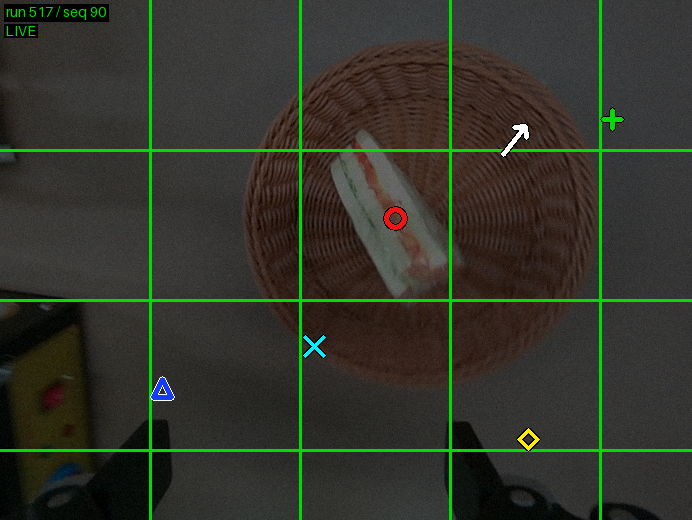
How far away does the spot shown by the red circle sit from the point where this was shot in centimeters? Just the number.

35.4

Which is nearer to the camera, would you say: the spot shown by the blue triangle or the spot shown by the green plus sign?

spot shown by the green plus sign

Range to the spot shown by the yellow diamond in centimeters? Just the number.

49.7

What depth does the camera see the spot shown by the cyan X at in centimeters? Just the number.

43.8

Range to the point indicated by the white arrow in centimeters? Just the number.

37.8

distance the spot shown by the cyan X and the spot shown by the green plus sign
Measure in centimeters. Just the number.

33.0

